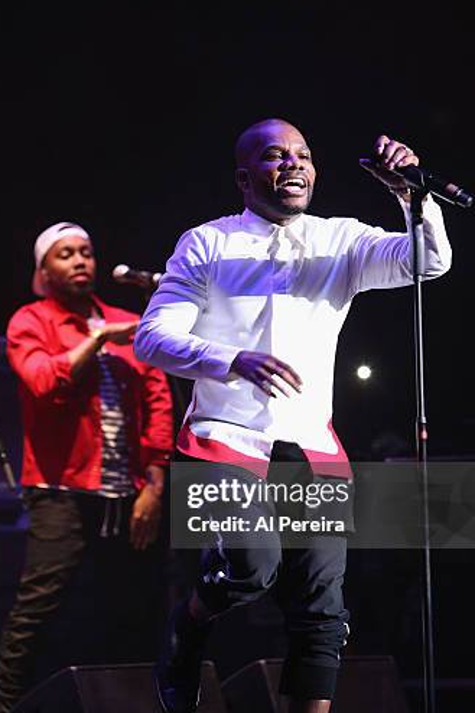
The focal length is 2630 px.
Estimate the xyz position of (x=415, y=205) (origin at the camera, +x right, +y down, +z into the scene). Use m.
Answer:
(0.48, -0.41, 7.11)

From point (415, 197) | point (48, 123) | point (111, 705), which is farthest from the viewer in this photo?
point (48, 123)

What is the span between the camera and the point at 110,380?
10.8m

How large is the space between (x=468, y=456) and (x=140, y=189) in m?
3.70

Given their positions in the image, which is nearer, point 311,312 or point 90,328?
point 311,312

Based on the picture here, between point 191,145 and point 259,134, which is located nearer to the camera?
point 259,134

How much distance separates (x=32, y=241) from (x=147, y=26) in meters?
1.35

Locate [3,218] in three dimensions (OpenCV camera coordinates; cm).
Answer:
(-130, -76, 1456)

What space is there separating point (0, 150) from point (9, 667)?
5.14 meters

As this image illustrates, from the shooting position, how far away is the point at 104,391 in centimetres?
1067

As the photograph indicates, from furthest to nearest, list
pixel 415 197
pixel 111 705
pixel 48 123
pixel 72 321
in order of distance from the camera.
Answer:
1. pixel 48 123
2. pixel 72 321
3. pixel 111 705
4. pixel 415 197

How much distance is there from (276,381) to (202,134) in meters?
7.95

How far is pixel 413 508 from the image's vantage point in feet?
38.2

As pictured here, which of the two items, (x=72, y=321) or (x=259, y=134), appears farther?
(x=72, y=321)

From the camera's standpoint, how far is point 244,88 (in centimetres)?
1444

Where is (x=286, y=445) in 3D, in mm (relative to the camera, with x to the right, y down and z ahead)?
(136, 246, 7282)

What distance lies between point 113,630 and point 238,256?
10.9ft

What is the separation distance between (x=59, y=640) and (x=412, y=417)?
2.05m

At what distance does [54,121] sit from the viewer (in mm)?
14542

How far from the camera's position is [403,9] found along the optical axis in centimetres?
1405

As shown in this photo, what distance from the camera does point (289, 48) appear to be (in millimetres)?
14364

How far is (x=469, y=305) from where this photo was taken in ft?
43.2

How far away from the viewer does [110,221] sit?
14650mm
